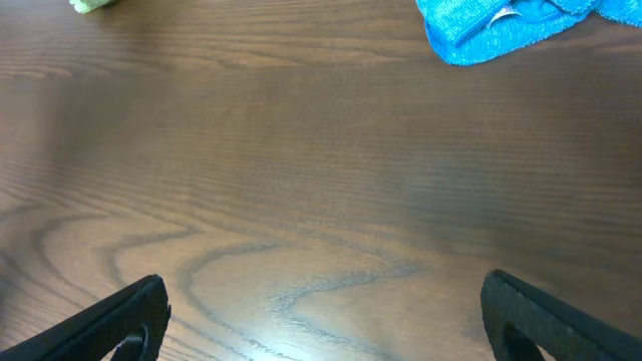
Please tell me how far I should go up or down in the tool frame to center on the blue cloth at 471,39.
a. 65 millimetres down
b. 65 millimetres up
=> b.
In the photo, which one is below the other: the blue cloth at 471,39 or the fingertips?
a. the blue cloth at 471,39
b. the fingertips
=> b.
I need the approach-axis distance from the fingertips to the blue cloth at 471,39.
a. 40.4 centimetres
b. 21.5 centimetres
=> b.
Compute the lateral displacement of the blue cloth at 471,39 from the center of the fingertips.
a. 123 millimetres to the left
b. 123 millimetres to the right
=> b.
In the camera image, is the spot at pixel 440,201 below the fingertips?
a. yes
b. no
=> b.
